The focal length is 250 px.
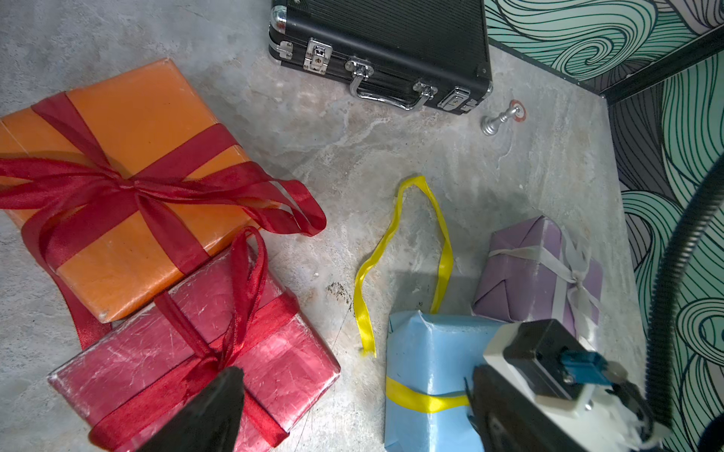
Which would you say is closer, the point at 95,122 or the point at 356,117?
the point at 95,122

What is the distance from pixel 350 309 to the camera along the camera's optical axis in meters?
0.298

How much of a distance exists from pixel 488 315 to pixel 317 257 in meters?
0.235

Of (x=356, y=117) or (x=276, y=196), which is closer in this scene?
(x=276, y=196)

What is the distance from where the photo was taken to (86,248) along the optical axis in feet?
0.523

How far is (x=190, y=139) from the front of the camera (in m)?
0.192

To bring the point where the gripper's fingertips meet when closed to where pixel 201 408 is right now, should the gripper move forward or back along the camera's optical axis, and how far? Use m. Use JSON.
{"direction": "back", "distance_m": 0.024}

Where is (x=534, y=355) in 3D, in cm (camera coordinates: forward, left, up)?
(15.2, -10.7, -7.0)

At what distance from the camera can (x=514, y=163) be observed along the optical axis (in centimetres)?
44.8

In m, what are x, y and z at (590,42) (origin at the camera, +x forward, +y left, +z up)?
(0.518, -0.478, 0.361)

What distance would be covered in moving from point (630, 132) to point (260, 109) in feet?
2.690

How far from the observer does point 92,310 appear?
0.158m

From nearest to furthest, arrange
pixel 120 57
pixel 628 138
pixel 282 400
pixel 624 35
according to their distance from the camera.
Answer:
pixel 282 400, pixel 120 57, pixel 624 35, pixel 628 138

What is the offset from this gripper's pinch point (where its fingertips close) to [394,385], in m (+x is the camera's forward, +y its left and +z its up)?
(0.180, -0.040, -0.106)

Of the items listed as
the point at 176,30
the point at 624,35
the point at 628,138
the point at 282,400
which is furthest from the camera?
the point at 628,138

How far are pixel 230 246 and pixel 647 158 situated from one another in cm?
85.7

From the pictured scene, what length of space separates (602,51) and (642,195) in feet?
1.018

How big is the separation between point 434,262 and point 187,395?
29.3cm

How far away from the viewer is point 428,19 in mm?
329

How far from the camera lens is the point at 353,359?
289 mm

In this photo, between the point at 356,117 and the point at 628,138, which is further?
the point at 628,138

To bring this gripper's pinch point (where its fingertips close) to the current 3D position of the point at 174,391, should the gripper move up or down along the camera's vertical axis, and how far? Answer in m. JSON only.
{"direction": "down", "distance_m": 0.048}

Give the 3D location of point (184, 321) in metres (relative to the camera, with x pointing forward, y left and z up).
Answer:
(0.172, 0.117, -0.057)

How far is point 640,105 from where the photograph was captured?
0.586 metres

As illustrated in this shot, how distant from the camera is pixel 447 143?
39.5 centimetres

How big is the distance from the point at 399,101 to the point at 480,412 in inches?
14.04

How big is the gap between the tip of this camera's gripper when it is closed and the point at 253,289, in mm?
121
